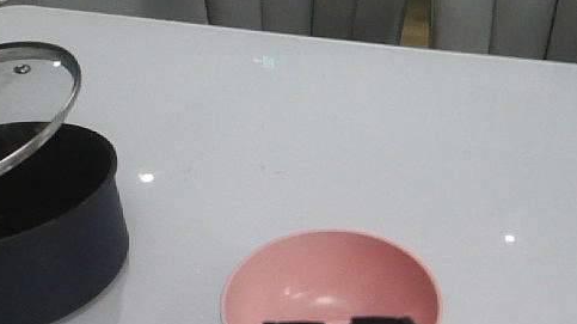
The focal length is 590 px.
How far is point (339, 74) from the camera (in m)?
0.798
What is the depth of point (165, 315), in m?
0.424
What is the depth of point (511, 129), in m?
0.661
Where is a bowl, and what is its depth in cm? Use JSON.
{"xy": [331, 276], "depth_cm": 40.4}
